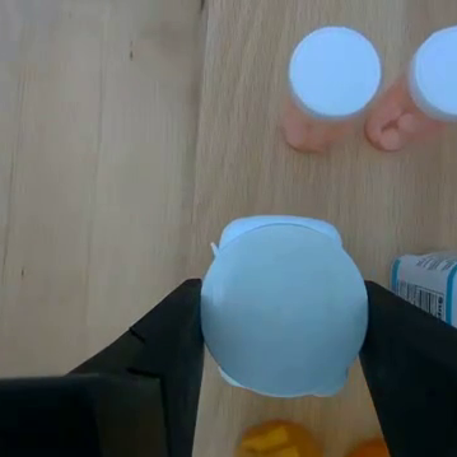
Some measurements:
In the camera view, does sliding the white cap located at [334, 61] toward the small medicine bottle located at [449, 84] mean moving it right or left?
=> right
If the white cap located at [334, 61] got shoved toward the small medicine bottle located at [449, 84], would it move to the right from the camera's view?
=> yes
